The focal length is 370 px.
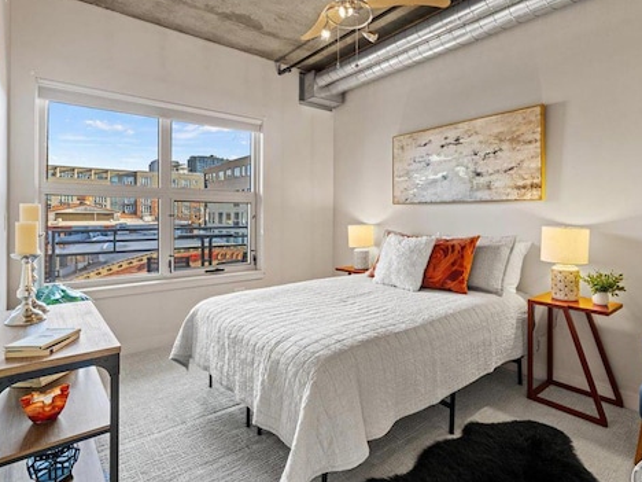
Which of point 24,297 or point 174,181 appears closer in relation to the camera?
point 24,297

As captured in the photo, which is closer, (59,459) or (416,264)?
(59,459)

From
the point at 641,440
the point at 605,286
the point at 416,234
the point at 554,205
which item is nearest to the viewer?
the point at 641,440

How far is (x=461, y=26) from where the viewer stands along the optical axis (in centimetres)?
292

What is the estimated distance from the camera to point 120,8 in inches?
138

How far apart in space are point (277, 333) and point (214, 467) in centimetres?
76

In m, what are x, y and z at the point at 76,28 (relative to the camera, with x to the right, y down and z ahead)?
(-2.07, -1.83, 3.41)

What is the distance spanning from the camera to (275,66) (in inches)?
176

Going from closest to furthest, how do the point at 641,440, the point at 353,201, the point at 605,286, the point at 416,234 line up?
the point at 641,440 < the point at 605,286 < the point at 416,234 < the point at 353,201

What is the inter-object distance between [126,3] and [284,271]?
9.93 feet

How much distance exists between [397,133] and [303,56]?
143 centimetres

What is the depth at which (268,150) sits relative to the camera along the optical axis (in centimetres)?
449

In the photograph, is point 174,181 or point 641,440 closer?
point 641,440

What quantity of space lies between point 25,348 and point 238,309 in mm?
1135

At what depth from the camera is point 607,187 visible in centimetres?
243

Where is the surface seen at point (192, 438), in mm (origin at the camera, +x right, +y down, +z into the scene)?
(-726, 1144, 2278)

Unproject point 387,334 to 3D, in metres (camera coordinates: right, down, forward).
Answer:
(0.35, 0.48, 1.91)

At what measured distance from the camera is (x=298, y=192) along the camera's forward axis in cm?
477

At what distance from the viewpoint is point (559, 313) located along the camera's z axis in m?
2.75

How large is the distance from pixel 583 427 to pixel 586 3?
292 cm

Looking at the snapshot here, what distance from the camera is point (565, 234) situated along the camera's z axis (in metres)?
2.33

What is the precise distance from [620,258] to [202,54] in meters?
4.23

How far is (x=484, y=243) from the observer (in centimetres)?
296
